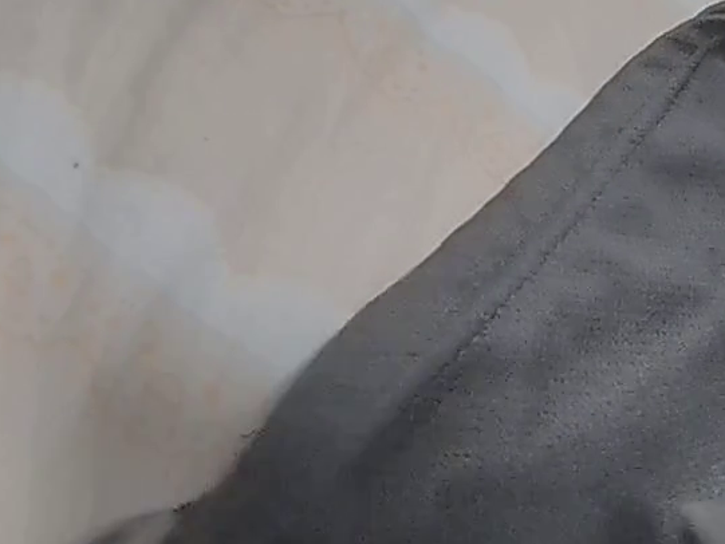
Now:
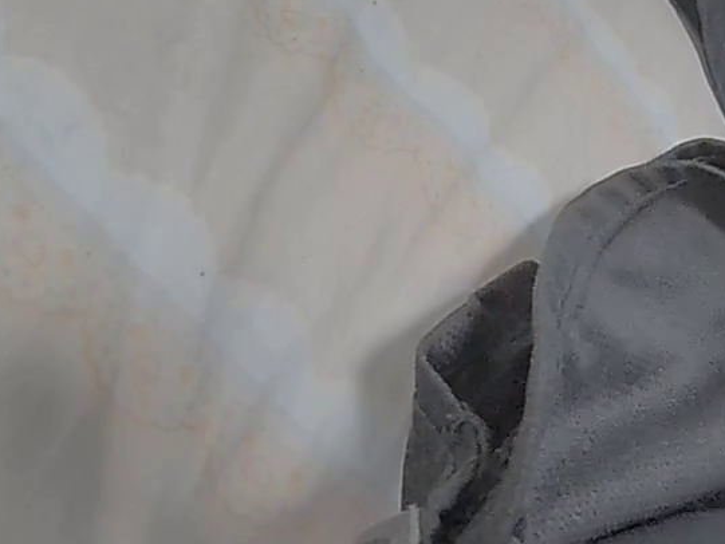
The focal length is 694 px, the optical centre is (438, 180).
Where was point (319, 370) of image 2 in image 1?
[235, 264]
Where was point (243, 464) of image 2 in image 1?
[146, 380]
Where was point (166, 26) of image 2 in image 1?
out of view
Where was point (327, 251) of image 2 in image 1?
[236, 130]
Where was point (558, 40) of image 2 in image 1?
out of view
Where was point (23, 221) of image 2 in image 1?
out of view
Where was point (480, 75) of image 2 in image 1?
out of view
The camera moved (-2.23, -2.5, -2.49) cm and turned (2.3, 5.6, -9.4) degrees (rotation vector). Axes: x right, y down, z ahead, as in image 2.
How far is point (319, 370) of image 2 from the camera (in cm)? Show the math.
In image 1: (235, 264)
Lens distortion: small
Corrected for the turn = (235, 264) rotated by (-2.3, -5.6, 9.4) degrees = (144, 254)
Shift in x = 144 - 319 = -175 px
Pixels from centre = 144 - 438 = -294 px
Depth = (focal length * move right - pixels from centre * move ahead) / shift = (694 * (-2.23) - (-294) * (-2.49)) / (-175) = (-1547.62 - 732.06) / (-175) = -2279.68 / (-175) = 13.0 cm
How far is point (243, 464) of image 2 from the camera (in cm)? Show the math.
In image 1: (146, 380)
Lens distortion: too large to triangulate
Estimated depth ~ 11.5 cm
